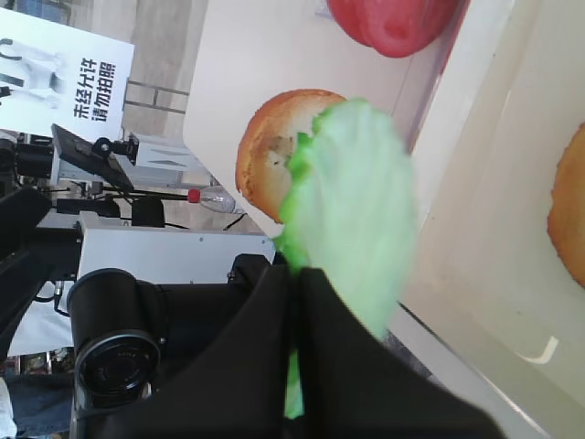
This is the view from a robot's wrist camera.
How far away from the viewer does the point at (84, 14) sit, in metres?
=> 4.737 m
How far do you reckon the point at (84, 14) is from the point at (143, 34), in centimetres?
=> 146.1 cm
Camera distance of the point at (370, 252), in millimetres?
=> 167 mm
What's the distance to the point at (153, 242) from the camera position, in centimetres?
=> 88.5 cm
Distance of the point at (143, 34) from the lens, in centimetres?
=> 378.2 cm
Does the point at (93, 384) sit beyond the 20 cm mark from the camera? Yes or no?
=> Yes
